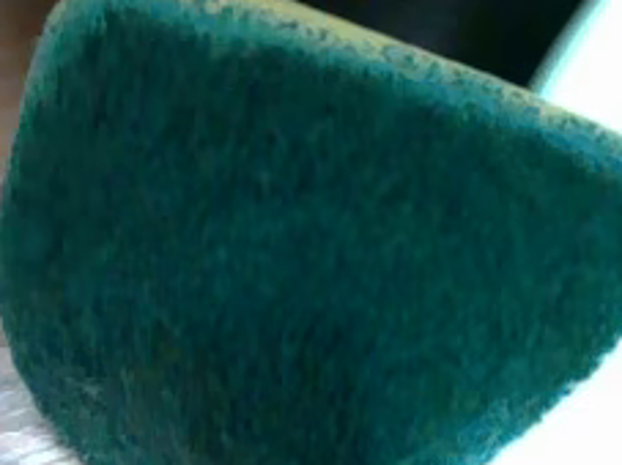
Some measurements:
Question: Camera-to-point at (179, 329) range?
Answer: 82 millimetres

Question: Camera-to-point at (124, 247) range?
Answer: 84 millimetres

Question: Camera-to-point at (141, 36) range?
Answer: 81 millimetres

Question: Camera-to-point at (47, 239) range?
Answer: 87 millimetres

